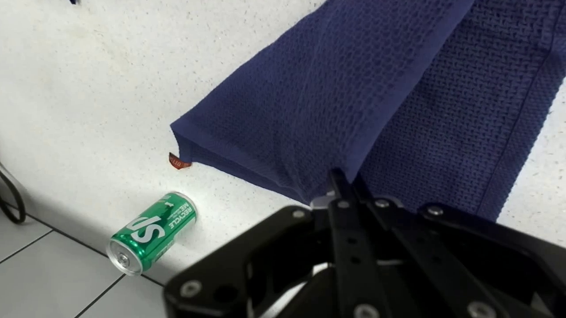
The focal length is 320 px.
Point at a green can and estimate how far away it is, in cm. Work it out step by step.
Pixel: (154, 233)
Opposite edges: (139, 215), (166, 251)
Span in pixels = √((166 − 139)² + (251 − 215)²) = 45 px
Actual span ≈ 5.5 cm
Depth = focal length × actual span / span in pixels = 320 × 5.5 / 45 = 39.1 cm
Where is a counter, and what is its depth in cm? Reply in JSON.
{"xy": [89, 115], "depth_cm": 45.6}
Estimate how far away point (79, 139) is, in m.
0.491
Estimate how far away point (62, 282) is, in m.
0.556
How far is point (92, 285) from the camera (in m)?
0.557
